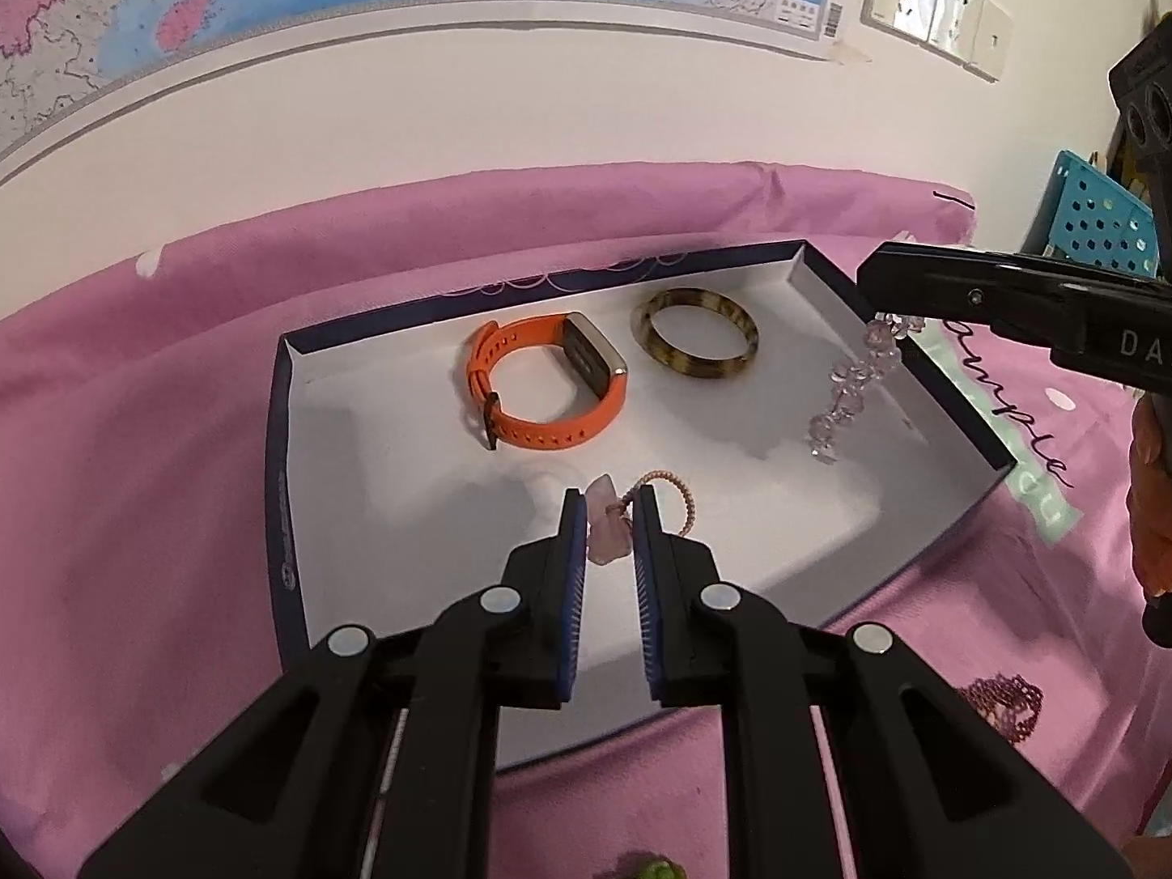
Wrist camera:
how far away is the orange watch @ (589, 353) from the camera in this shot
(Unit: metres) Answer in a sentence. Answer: The photo places the orange watch @ (589, 353) at a depth of 0.210 meters.
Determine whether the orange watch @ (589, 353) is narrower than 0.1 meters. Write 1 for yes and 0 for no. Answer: 1
